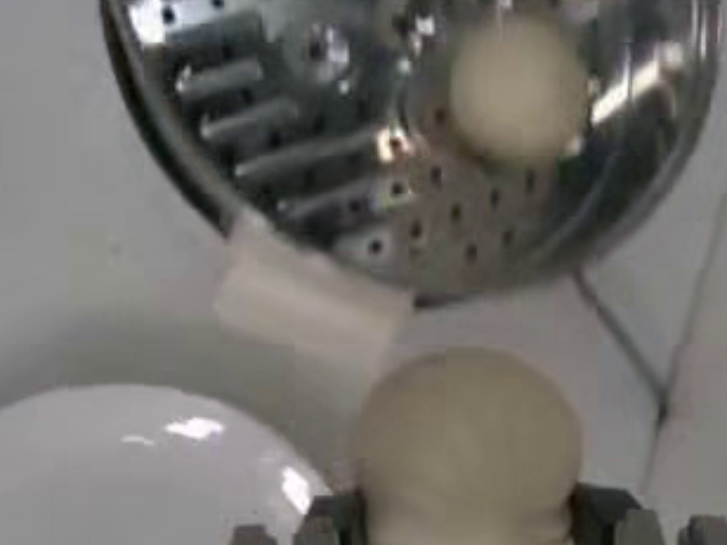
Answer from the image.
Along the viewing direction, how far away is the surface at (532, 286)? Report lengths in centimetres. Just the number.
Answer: 36.6
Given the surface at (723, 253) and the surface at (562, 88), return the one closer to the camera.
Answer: surface at (562, 88)
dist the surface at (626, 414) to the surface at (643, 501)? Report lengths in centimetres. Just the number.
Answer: 7.1
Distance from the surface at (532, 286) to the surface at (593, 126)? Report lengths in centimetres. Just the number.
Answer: 12.1
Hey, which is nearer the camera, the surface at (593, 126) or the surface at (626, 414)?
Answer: surface at (593, 126)
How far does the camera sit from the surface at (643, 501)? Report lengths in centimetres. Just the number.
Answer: 58.7
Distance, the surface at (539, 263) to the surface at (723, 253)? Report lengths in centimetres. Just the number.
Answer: 31.5
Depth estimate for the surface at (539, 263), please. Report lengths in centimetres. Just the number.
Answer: 38.7
